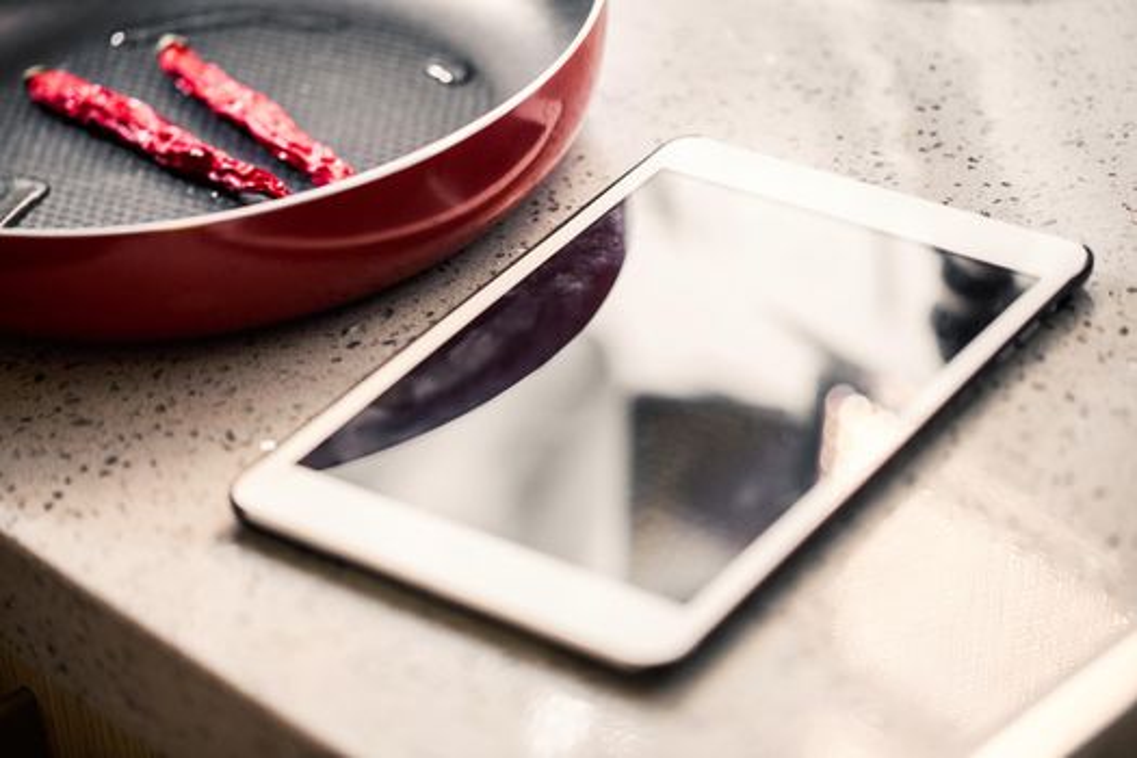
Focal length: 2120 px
The estimated distance from the white tablet at 661,399 to the red chili pepper at 148,133 is 0.209 m.
The distance between the lens and the red chili pepper at 148,133 is 0.656 m.
Measured from the camera, the white tablet is 0.541 m away.
The range from the camera to the spot at pixel 999,198 is 0.629 m.
